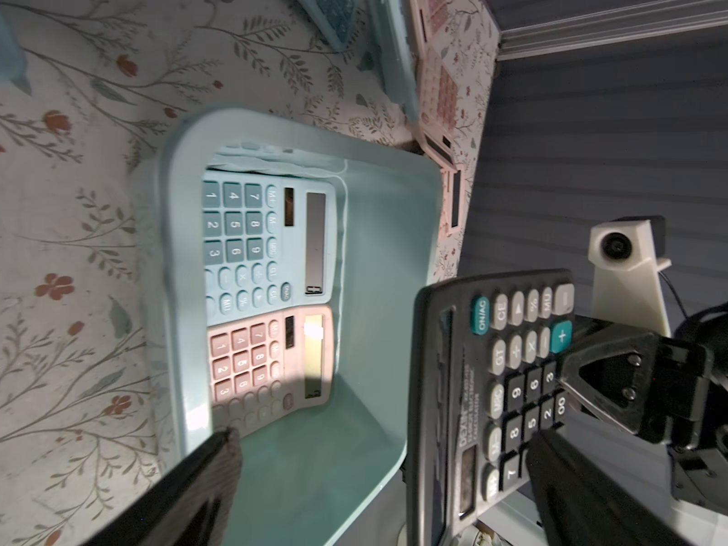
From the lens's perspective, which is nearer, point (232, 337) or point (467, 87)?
point (232, 337)

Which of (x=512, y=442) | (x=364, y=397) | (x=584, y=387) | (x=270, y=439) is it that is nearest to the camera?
(x=512, y=442)

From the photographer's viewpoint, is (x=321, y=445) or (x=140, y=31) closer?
(x=140, y=31)

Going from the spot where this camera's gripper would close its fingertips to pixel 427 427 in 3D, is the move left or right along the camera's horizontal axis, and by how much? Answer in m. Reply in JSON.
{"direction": "right", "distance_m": 0.022}

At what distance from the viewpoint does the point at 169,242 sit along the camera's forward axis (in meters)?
0.12

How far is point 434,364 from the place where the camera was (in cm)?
12.9

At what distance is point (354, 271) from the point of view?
1.110 ft

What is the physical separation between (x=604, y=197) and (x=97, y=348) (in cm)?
77.5

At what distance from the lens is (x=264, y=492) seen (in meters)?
0.26

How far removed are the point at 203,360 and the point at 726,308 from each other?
34.2 cm

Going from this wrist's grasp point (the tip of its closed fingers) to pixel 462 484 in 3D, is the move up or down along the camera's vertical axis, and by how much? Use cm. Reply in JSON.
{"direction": "down", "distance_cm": 4.3}

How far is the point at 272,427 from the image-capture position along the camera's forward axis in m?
0.32

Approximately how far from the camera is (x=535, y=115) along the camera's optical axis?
2.130 feet

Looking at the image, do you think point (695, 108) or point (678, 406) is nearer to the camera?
point (678, 406)

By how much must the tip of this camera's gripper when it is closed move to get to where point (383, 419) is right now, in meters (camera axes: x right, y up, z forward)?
(0.017, -0.099, 0.239)

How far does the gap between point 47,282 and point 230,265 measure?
0.11 meters

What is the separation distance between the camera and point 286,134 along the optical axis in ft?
0.46

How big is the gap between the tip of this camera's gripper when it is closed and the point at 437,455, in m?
0.05

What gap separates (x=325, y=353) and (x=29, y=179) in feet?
0.84

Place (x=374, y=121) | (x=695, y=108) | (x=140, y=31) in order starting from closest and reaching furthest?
(x=140, y=31) < (x=374, y=121) < (x=695, y=108)

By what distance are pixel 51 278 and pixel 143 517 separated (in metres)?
0.21

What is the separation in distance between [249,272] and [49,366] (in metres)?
0.14

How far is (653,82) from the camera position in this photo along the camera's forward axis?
1.728 ft

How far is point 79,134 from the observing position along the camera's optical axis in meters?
0.20

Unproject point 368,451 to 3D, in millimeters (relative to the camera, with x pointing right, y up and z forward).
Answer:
(5, -168, 310)

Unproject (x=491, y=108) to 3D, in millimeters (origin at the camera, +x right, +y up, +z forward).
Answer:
(303, 362, 707)

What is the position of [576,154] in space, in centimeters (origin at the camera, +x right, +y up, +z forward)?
(43.8, 22.8, 60.6)
